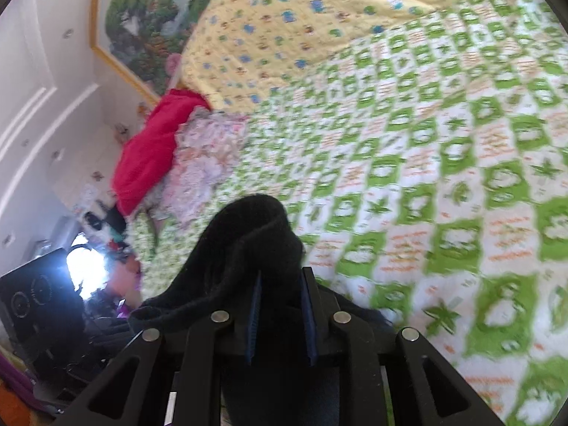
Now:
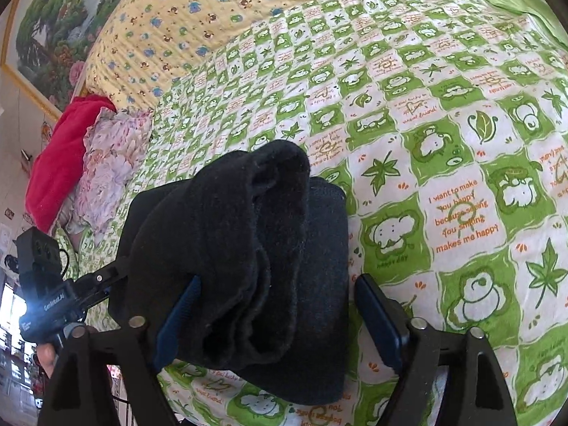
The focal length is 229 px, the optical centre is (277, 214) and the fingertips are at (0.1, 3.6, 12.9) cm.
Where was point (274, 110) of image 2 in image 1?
[366, 168]
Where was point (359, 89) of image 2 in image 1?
[460, 172]
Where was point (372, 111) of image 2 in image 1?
[465, 219]
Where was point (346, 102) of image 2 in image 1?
[443, 188]
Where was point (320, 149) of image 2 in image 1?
[399, 250]
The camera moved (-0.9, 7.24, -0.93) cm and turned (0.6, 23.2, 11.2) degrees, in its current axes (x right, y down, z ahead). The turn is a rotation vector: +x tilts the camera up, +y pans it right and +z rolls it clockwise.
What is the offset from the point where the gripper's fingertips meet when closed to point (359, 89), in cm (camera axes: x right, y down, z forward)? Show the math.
Match in image 1: (460, 172)
Lens distortion: too large to triangulate
Depth by eye: about 19.5 cm
Right of the camera: about 8.2 cm
Down from the camera: about -12.6 cm
From the fingertips = (right, down, depth) - fingertips = (8.2, -12.6, 19.5) - (0.1, 3.6, 12.9) = (8.1, -16.2, 6.6) cm
If I closed now, would that point be between the fingertips? no
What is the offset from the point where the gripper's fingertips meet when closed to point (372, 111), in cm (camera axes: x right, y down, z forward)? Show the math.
Match in image 1: (465, 219)
Lens distortion: too large to triangulate
Depth by eye: about 16.7 cm
Right of the camera: about 8.0 cm
Down from the camera: about -8.7 cm
From the fingertips = (right, down, depth) - fingertips = (8.0, -8.7, 16.7) - (0.1, 3.6, 12.9) = (7.9, -12.3, 3.8) cm
If I closed now, would that point be between the fingertips? no
